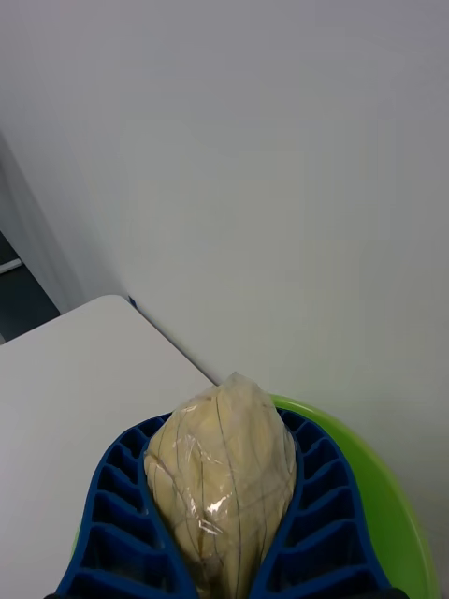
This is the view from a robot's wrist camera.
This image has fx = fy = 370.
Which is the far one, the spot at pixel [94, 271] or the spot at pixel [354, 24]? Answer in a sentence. I'd go with the spot at pixel [94, 271].
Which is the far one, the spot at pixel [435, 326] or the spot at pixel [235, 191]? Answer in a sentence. I'd go with the spot at pixel [235, 191].
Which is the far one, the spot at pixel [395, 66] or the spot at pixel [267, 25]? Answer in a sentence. I'd go with the spot at pixel [267, 25].
